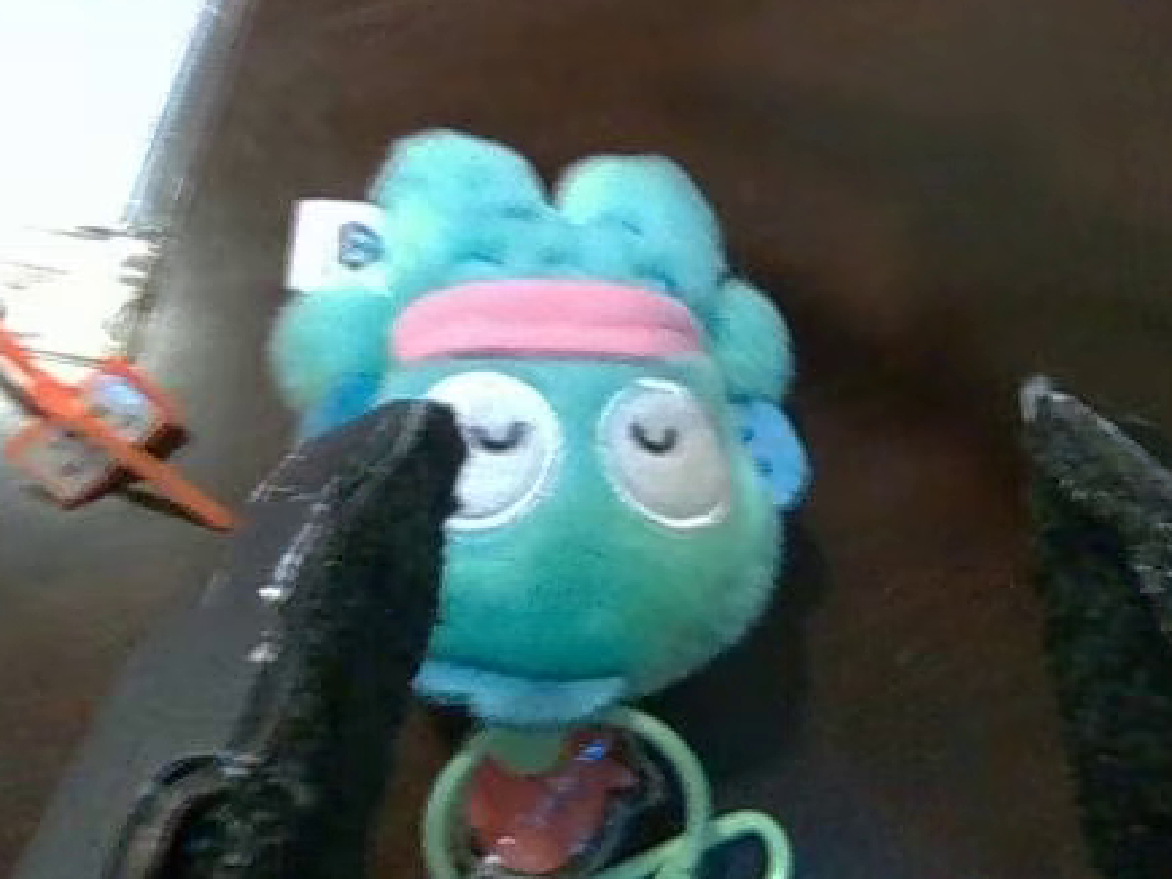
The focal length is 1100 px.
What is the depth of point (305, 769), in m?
0.07
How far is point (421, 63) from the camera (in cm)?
24.4
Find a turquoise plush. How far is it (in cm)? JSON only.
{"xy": [610, 562], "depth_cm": 14.7}
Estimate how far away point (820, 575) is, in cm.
19.2
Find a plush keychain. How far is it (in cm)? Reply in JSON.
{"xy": [610, 368], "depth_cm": 15.9}
